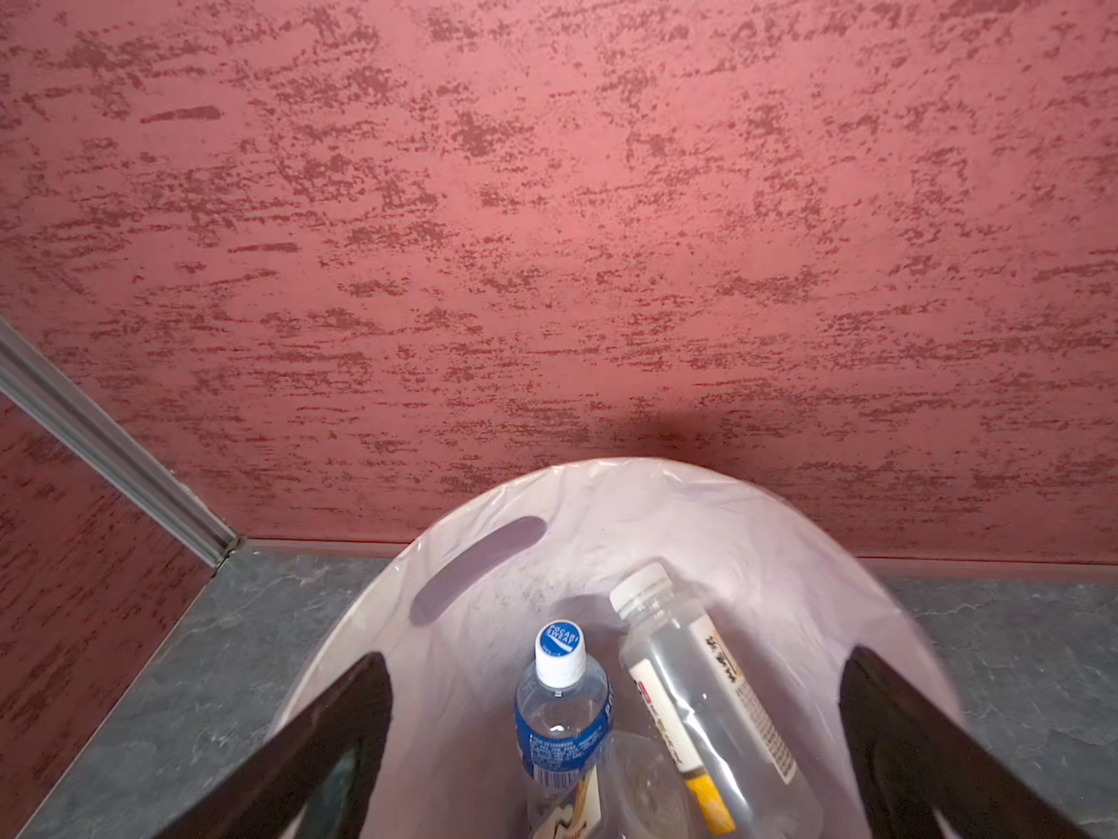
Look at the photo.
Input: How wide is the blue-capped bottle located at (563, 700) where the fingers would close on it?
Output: 2.4 inches
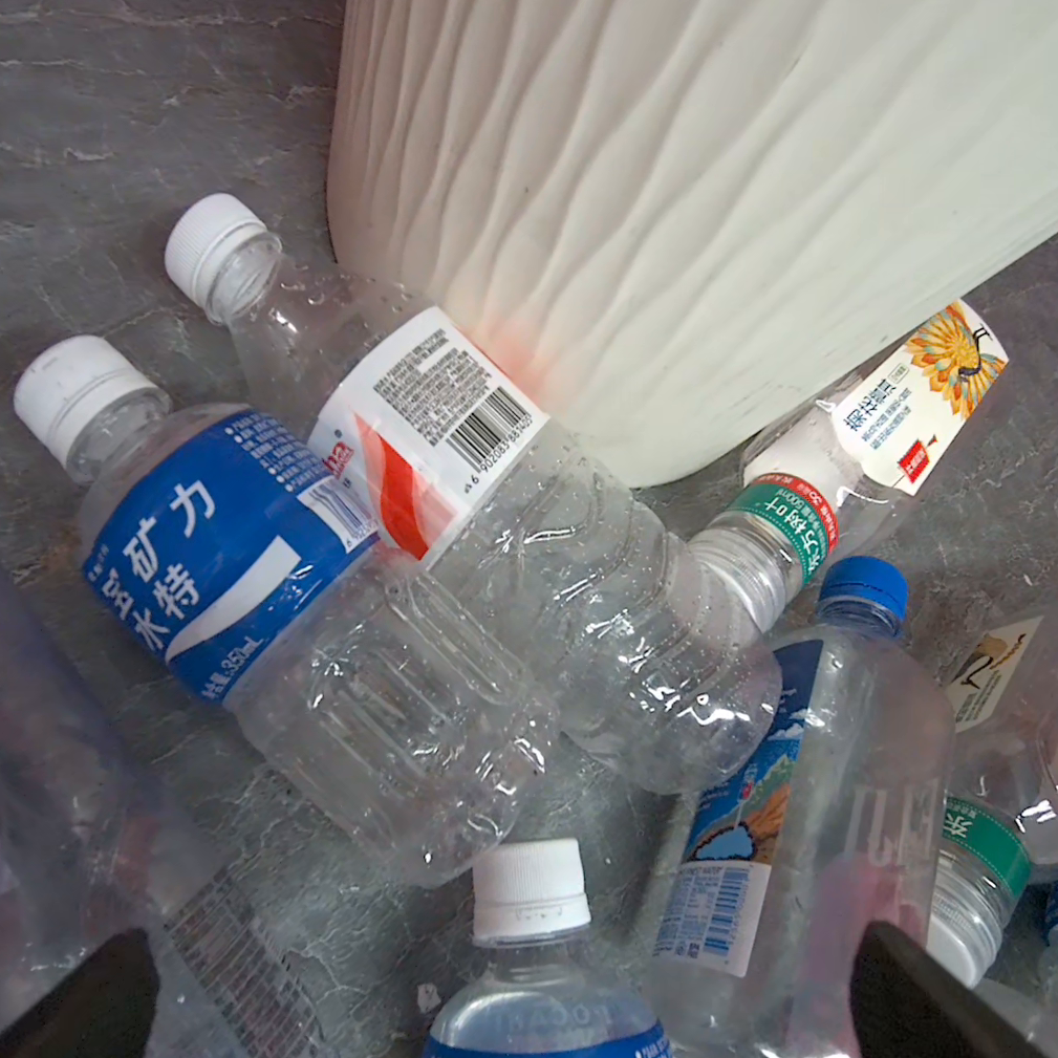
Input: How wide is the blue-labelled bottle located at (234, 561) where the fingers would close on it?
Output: 2.3 inches
